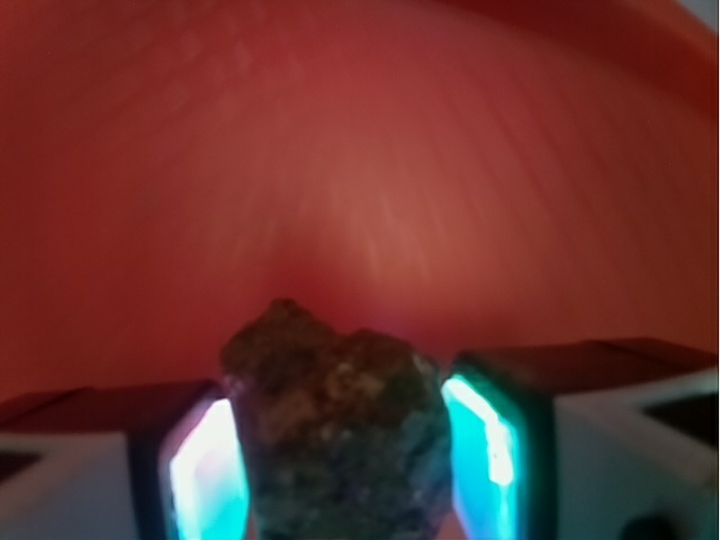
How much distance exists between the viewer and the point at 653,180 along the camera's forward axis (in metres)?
0.104

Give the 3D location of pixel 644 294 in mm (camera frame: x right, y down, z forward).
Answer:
(91, 6, 105)

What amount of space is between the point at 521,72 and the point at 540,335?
7.4cm

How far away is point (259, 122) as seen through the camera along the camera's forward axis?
0.096 meters

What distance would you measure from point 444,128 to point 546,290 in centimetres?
5.3

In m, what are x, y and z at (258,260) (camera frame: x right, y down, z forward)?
(-0.022, -0.004, 0.098)

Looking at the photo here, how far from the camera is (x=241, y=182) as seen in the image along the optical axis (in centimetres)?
9.6

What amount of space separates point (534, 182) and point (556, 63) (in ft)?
0.115

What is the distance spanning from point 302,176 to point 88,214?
5.7cm

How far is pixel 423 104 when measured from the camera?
9.9 centimetres

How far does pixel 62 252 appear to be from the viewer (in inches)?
3.70

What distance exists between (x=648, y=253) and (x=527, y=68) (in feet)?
0.216

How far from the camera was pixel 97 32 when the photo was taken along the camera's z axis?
9.1 centimetres

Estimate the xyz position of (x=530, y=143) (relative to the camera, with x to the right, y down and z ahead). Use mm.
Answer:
(53, -37, 101)

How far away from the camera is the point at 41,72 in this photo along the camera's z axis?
0.296 feet

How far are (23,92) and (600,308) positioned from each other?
17.3 cm

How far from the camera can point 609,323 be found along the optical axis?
10.5 cm

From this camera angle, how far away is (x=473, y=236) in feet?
0.332
